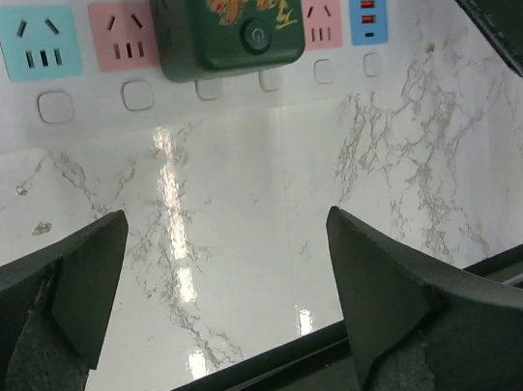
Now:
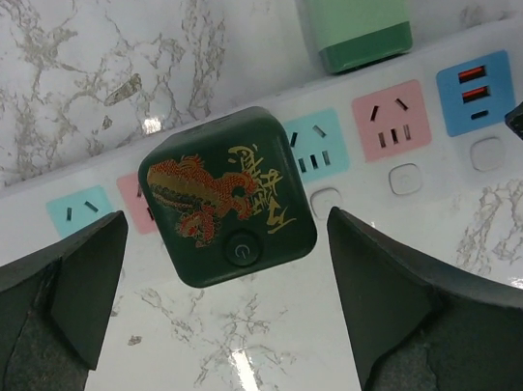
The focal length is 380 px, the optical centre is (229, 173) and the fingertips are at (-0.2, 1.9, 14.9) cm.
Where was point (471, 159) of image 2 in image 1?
[363, 66]
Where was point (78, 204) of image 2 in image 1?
[37, 20]
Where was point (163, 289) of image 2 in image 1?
[92, 164]
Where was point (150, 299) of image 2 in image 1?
[72, 177]
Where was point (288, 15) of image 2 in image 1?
out of view
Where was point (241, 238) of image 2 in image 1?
[258, 24]
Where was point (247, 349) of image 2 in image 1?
[167, 242]
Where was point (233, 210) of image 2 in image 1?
out of view
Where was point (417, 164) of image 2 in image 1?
[332, 61]
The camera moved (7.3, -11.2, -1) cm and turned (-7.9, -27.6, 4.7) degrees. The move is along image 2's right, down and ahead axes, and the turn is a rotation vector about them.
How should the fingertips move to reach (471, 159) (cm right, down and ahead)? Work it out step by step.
In image 1: (363, 66)
Lens distortion: small
With the camera's turn undone = (363, 66) rotated by (7.9, 27.6, -4.7) degrees = (640, -76)
Shift in y = -76 - 159 = -235 px
Pixels from centre = -76 - 173 = -249 px
Depth = (focal length · move down - pixels from centre · move ahead) / shift = (380 · (-11.2) - (-249) · (-1)) / (-235) = (-4256 - 249) / (-235) = -4505 / (-235) = 19.2 cm
Right of the camera = (x - centre x) · depth / focal length = (471 - 229) · 19.2 / 380 = 12.2 cm
Down from the camera = (y - centre y) · depth / focal length = (159 - 173) · 19.2 / 380 = -0.7 cm
Offset = (right, down, depth) - fingertips = (12.2, -0.7, 19.2) - (-0.2, 1.9, 14.9) = (12.4, -2.6, 4.3) cm
Would closing now pinch that exact spot? no
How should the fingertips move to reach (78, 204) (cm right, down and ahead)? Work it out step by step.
In image 1: (37, 20)
Lens distortion: small
With the camera's turn undone = (37, 20) rotated by (7.9, 27.6, -4.7) degrees = (216, -14)
Shift in y = -14 - 204 = -218 px
Pixels from centre = -14 - 173 = -187 px
Depth = (focal length · move down - pixels from centre · move ahead) / shift = (380 · (-11.2) - (-187) · (-1)) / (-218) = (-4256 - 187) / (-218) = -4443 / (-218) = 20.4 cm
Right of the camera = (x - centre x) · depth / focal length = (78 - 229) · 20.4 / 380 = -8.1 cm
Down from the camera = (y - centre y) · depth / focal length = (204 - 173) · 20.4 / 380 = 1.7 cm
Offset = (right, down, depth) - fingertips = (-8.1, 1.7, 20.4) - (-0.2, 1.9, 14.9) = (-7.9, -0.2, 5.5) cm
Would closing now pinch that exact spot? no
